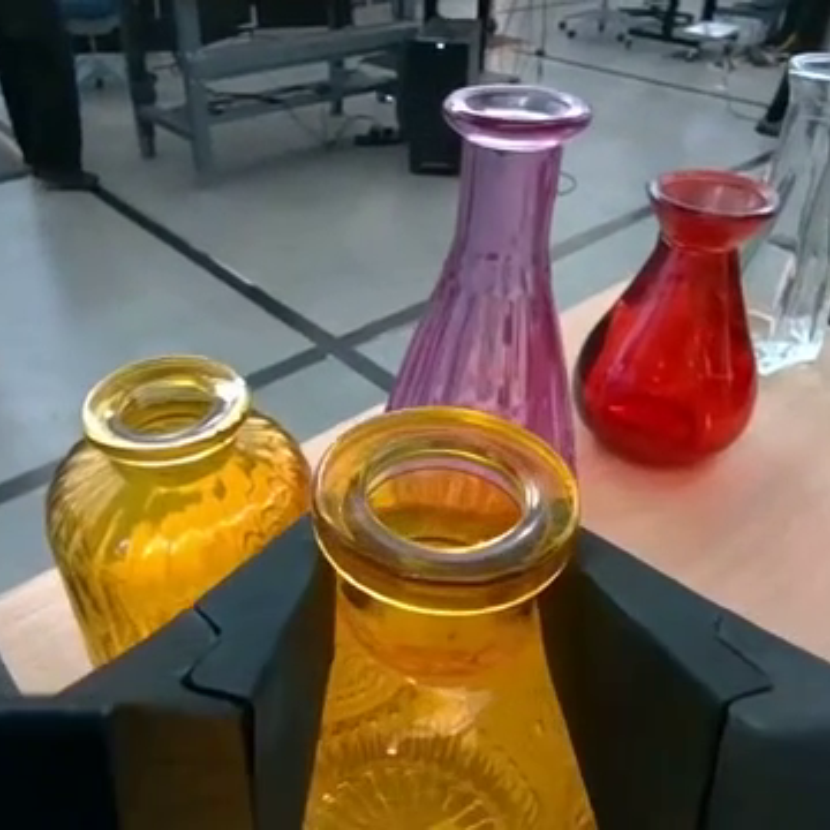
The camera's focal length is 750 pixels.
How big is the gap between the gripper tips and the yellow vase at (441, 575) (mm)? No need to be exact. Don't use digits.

Twenty-six millimetres

